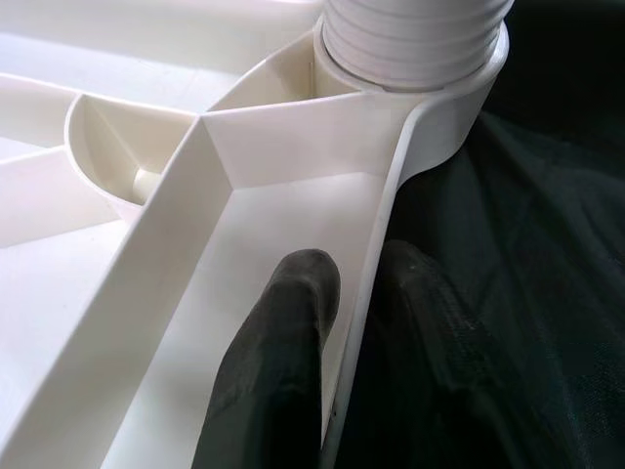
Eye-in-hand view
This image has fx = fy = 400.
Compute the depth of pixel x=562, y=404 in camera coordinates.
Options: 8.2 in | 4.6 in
4.6 in

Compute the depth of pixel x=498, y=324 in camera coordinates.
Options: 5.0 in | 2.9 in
5.0 in

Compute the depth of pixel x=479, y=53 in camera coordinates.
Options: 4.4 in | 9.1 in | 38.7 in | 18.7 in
4.4 in

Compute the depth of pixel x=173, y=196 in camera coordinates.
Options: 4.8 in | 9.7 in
4.8 in

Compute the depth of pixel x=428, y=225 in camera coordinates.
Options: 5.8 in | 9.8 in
5.8 in

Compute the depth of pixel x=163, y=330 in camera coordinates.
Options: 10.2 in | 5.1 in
5.1 in

